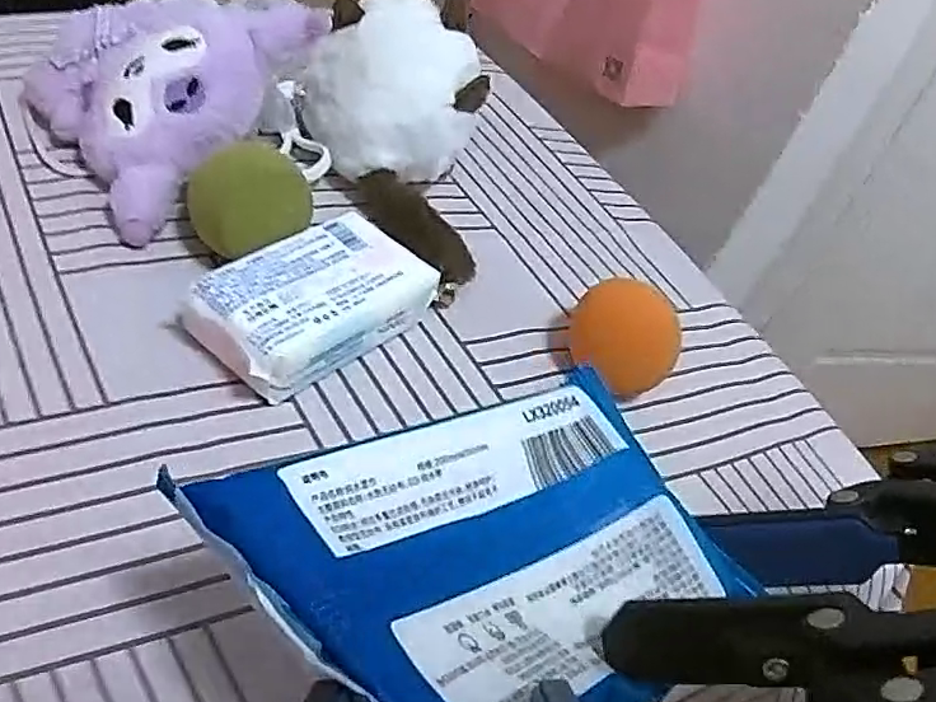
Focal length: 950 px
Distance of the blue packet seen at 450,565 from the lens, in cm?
Somewhere near 18.1cm.
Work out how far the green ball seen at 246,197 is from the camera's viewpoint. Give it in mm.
299mm or so.
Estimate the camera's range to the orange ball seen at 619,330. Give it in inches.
Approximately 12.7in.
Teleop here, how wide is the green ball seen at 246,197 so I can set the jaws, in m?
Probably around 0.040m.
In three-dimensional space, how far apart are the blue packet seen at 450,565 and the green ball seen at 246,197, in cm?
17.4cm or so.
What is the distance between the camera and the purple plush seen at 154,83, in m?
Estimated at 0.308m.
